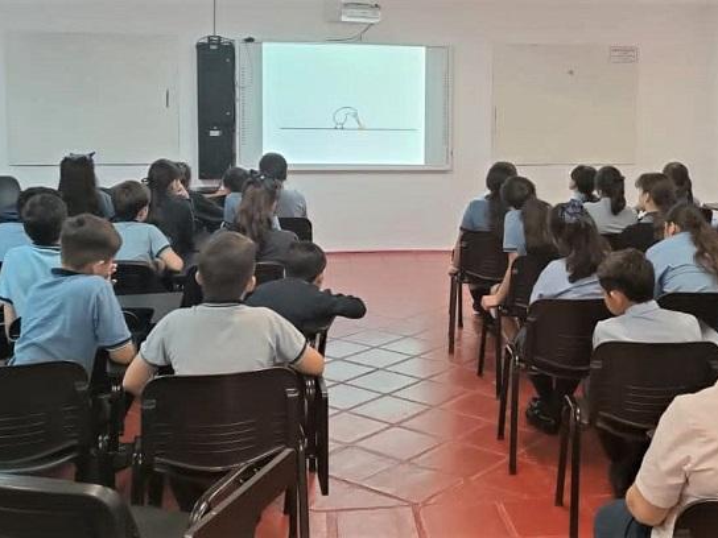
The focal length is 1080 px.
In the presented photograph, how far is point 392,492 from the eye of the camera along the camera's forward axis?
153 inches

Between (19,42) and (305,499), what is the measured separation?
285 inches

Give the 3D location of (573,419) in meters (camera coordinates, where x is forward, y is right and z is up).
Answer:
(3.36, 0.68, -0.48)

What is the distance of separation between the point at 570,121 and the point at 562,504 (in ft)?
21.8

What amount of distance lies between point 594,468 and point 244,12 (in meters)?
6.38

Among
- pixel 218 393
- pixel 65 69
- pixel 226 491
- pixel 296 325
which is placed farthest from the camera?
pixel 65 69

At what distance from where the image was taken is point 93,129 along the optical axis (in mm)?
9386

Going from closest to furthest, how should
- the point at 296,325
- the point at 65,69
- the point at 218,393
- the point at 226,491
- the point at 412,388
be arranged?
the point at 226,491
the point at 218,393
the point at 296,325
the point at 412,388
the point at 65,69

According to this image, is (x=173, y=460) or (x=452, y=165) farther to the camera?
(x=452, y=165)

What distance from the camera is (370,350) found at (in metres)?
6.09

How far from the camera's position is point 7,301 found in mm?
3951

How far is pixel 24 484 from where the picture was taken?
192 cm

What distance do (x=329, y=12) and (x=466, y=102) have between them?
1466 mm

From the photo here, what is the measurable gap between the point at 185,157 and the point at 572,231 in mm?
5972

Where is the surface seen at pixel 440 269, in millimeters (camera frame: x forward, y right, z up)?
(8969, 679, -6)

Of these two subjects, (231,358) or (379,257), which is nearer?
(231,358)

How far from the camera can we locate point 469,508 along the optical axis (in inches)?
147

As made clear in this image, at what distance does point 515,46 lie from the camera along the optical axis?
9713 mm

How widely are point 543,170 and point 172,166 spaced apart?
4531 mm

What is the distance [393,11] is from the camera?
9.59 m

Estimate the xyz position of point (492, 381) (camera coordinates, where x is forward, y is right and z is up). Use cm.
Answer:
(537, 67, -57)

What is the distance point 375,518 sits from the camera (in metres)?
3.65

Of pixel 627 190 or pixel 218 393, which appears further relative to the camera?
pixel 627 190
